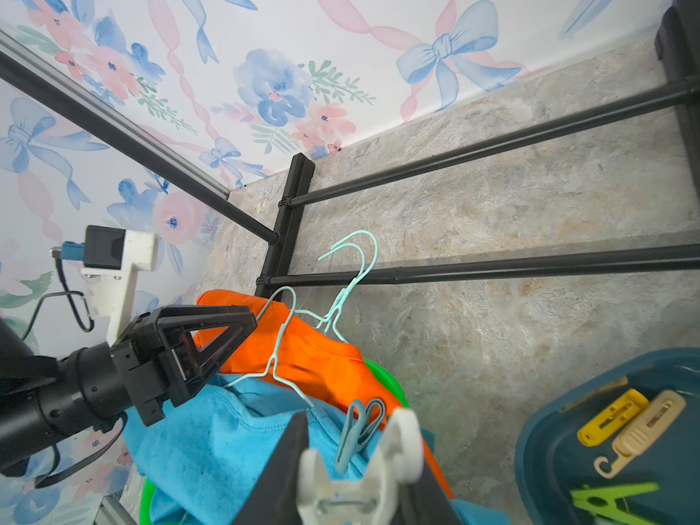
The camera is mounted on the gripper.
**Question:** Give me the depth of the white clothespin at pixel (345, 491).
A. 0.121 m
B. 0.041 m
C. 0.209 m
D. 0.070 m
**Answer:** D.

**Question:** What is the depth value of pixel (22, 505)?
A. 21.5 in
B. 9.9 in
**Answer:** A.

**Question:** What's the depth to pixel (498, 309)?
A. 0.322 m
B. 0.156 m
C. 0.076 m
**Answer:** A.

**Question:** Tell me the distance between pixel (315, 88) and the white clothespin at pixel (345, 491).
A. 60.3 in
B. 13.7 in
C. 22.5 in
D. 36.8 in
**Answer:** C.

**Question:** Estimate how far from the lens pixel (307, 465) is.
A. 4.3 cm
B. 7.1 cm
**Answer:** B.

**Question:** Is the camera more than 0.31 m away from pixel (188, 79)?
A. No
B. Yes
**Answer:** B.

